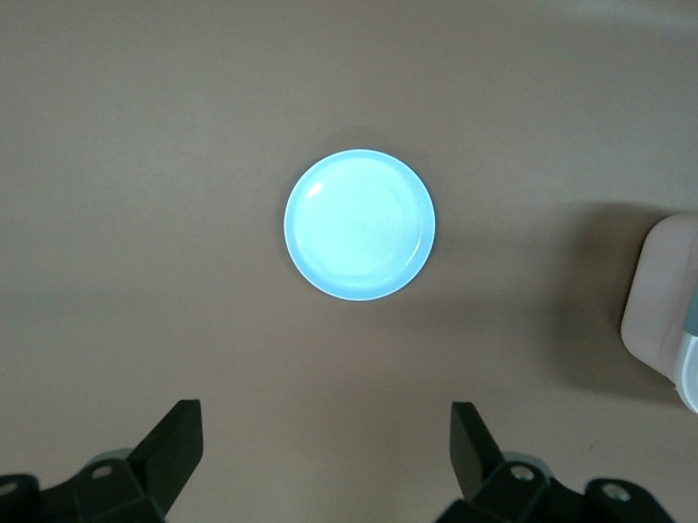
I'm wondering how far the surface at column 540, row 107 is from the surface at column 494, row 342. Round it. 31 centimeters
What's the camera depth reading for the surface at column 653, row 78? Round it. 52 centimeters
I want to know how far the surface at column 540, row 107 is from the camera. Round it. 52 centimeters
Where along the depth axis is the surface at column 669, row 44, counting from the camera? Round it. 51 centimeters
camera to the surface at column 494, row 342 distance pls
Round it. 57 centimeters
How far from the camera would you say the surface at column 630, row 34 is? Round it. 51 centimeters
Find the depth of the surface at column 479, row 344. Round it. 57 centimeters
